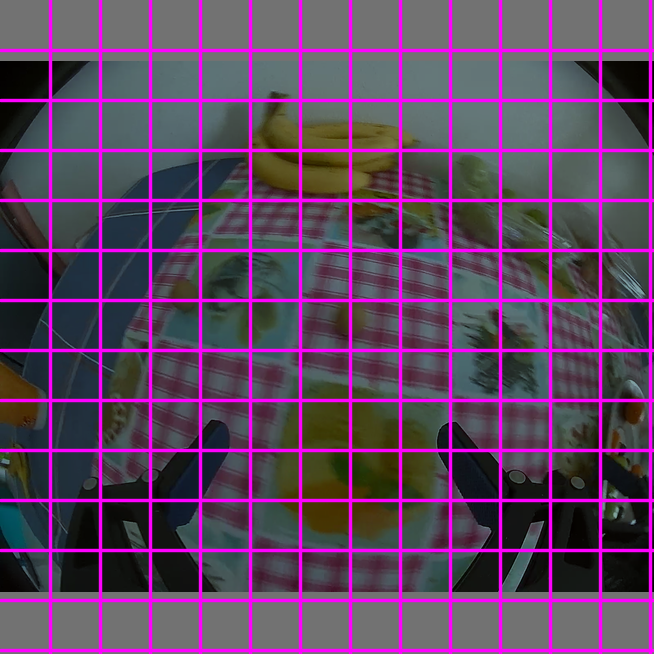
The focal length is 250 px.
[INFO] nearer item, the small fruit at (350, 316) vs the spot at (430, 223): small fruit at (350, 316)
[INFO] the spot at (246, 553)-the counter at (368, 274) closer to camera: spot at (246, 553)
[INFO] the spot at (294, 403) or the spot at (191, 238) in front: spot at (294, 403)
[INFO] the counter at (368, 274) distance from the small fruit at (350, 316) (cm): 6
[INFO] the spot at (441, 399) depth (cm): 17
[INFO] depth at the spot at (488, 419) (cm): 17
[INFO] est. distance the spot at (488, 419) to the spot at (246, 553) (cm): 21
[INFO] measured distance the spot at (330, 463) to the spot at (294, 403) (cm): 5
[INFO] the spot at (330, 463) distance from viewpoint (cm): 15
